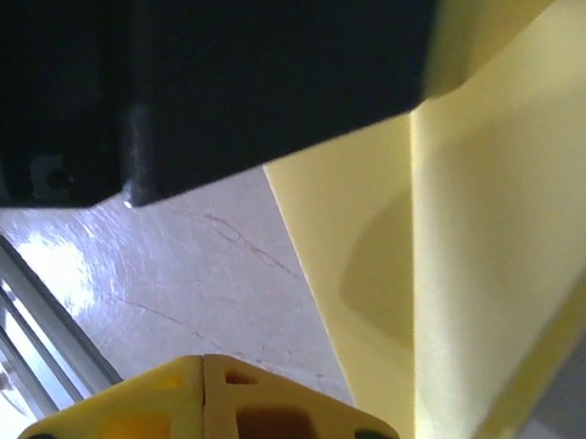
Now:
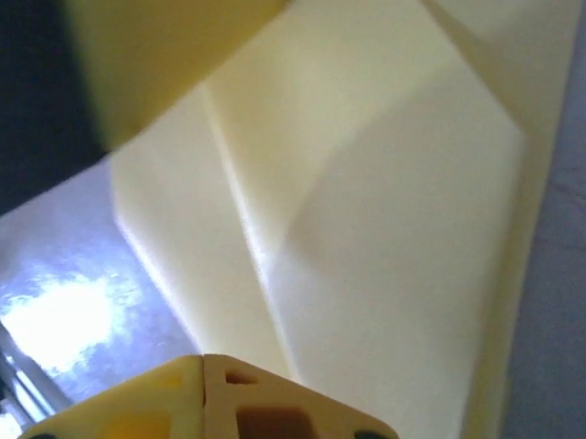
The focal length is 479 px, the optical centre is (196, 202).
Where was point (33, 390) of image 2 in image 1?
[28, 321]
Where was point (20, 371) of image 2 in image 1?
[16, 300]
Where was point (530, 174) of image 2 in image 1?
out of view
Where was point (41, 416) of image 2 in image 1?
[37, 352]
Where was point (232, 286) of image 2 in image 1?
[390, 181]
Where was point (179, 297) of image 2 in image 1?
[299, 199]
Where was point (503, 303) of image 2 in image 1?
out of view
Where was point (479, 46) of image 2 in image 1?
out of view
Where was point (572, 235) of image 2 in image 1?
out of view
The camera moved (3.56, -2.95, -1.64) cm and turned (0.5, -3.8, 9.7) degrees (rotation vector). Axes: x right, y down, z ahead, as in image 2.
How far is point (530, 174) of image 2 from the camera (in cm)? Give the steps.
In image 1: out of view, so can't triangulate
Depth ≈ 5.9 cm
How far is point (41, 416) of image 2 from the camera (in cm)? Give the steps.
In image 1: (37, 352)
Lens distortion: small
Without the rotation = (37, 352) rotated by (-0.5, 3.8, -9.7) degrees = (98, 376)
Parallax in x = 98 - 41 = 57 px
Pixels from centre = 98 - 196 = -98 px
Depth = (focal length * move right - pixels from centre * move ahead) / parallax = (479 * 3.56 - (-98) * (-1.64)) / 57 = (1705.24 - 160.72) / 57 = 1544.52 / 57 = 27.1 cm
